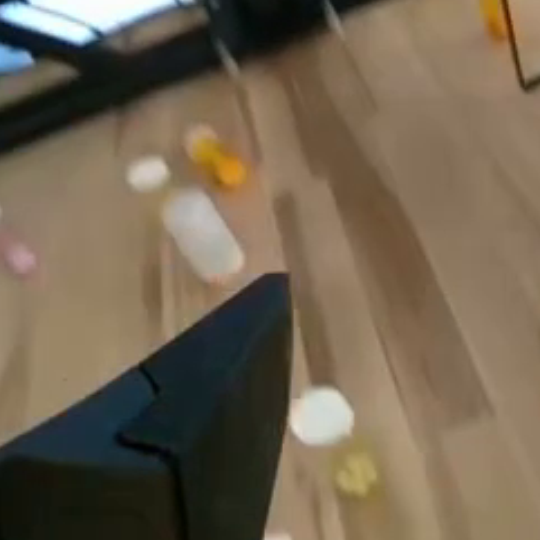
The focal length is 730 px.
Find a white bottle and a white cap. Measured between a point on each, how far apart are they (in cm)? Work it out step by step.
White bottle: pixel (191, 220), depth ~ 45.4 cm
White cap: pixel (321, 413), depth ~ 39.1 cm
Difference in the image plane ~ 13.1 cm
Depth difference = 45.4 - 39.1 = 6.3 cm
Total distance = sqrt(difference in the image plane**2 + depth difference**2) = sqrt(13.1**2 + 6.3**2) = 14.5 cm
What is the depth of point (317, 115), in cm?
60.1
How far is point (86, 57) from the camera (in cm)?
67.7
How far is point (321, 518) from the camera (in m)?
0.35
